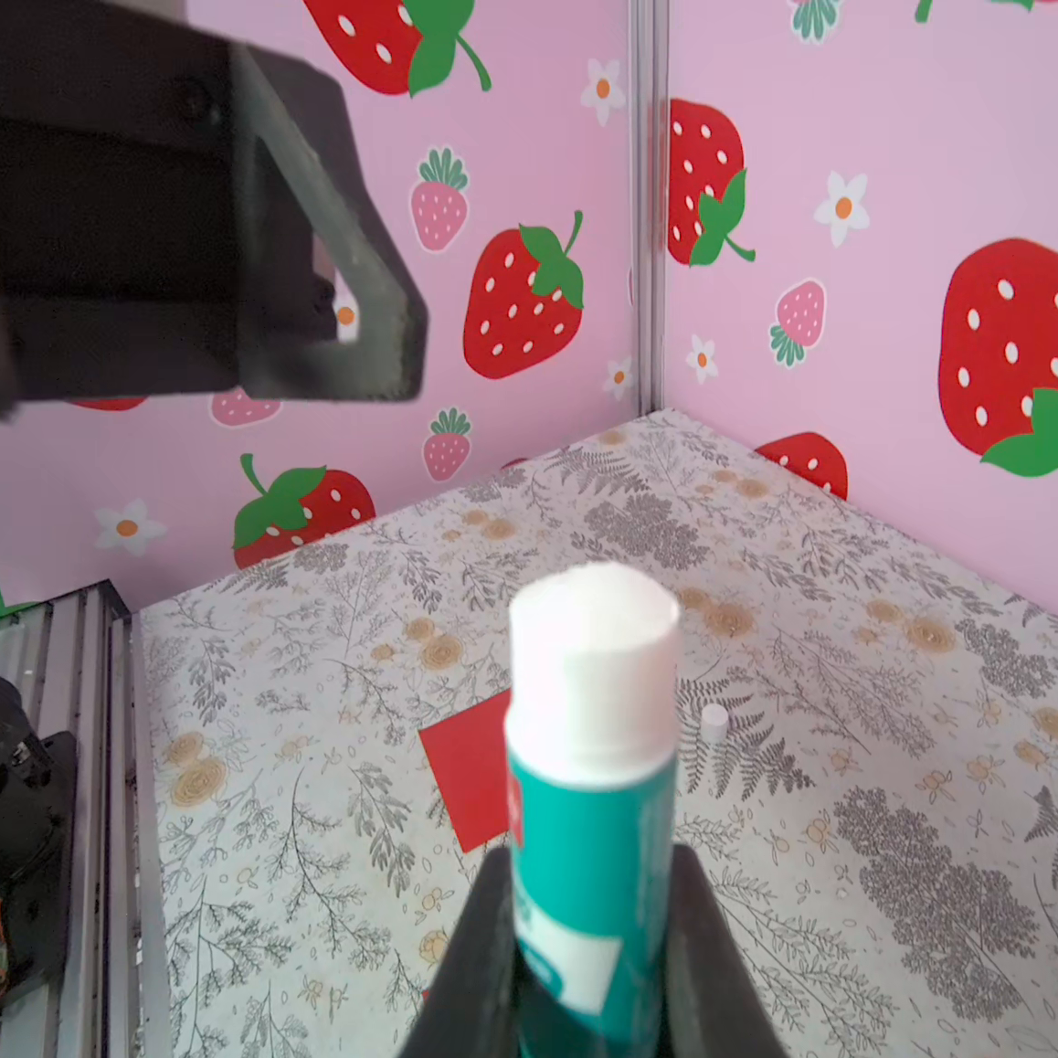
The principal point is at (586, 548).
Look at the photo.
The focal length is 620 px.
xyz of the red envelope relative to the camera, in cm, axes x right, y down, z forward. [-9.6, 15.3, 48.7]
